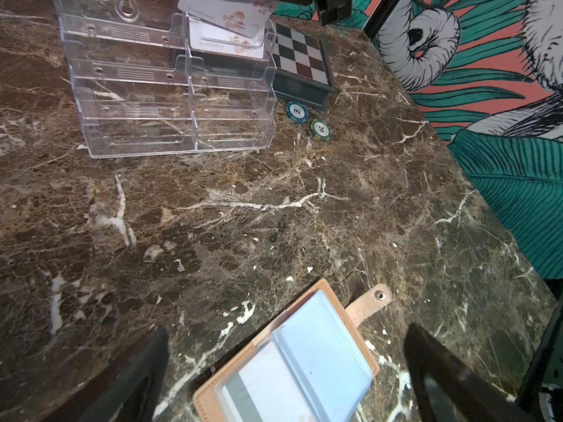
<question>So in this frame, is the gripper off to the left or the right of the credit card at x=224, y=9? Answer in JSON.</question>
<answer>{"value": "right"}</answer>
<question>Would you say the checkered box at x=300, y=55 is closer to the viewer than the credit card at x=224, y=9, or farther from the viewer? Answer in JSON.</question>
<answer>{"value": "farther"}</answer>
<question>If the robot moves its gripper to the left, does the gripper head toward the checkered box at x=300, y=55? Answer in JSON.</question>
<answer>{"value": false}</answer>
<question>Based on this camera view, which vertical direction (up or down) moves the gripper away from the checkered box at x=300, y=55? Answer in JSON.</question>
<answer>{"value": "down"}</answer>
